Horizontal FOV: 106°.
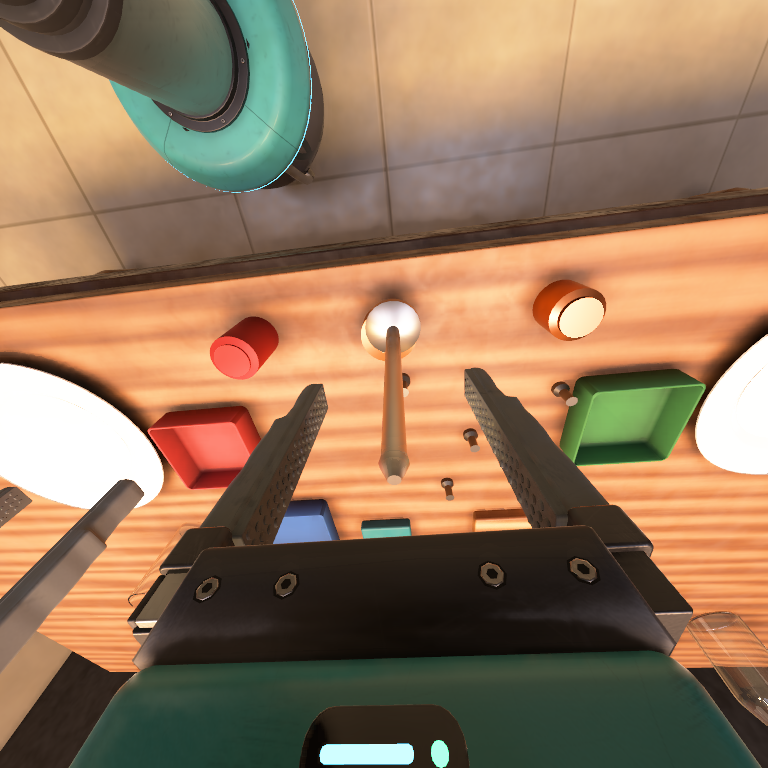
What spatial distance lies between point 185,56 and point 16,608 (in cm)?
58.5

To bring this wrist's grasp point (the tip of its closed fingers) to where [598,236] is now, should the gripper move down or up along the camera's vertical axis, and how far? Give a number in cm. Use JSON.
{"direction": "up", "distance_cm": 13.3}

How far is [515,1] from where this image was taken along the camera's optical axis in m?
0.688

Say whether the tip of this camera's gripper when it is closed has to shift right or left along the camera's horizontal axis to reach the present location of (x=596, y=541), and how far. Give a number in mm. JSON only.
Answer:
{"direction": "right", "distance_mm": 33}

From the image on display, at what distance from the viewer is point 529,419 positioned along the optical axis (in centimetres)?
10.8

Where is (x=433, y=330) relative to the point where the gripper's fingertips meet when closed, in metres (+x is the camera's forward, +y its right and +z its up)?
(0.135, 0.046, 0.059)

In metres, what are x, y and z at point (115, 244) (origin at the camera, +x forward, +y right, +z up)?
(0.987, -0.918, 0.477)

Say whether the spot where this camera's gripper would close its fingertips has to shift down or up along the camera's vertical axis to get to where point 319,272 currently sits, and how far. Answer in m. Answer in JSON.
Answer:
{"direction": "up", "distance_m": 0.109}

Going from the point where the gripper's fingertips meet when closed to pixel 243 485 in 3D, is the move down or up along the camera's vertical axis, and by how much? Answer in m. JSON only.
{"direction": "down", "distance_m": 0.030}

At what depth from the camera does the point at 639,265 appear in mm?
266

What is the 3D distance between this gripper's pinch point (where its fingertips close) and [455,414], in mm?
212

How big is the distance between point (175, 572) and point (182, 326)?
31.1cm

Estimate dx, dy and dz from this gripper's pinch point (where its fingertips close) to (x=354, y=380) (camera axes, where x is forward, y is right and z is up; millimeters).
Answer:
(169, -40, 7)

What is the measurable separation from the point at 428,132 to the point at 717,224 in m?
0.824

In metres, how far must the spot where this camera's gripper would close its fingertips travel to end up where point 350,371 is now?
0.170

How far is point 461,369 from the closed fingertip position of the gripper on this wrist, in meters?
0.179

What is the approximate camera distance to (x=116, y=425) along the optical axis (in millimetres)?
361

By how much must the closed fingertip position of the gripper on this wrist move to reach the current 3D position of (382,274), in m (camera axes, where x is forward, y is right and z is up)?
(0.107, -0.007, 0.107)

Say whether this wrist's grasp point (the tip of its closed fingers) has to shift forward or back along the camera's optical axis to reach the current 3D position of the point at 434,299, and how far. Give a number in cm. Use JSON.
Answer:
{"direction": "forward", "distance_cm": 11.8}

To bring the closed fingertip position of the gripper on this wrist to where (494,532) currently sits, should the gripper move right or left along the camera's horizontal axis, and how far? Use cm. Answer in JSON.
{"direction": "right", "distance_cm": 1.6}
